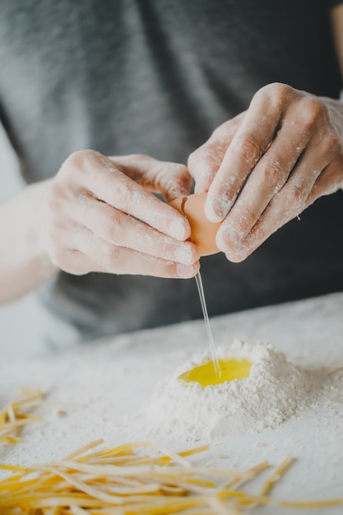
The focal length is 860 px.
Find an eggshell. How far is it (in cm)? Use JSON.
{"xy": [198, 222], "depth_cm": 56.9}
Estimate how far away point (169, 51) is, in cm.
77.9
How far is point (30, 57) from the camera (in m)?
0.77
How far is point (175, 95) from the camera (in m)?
0.79
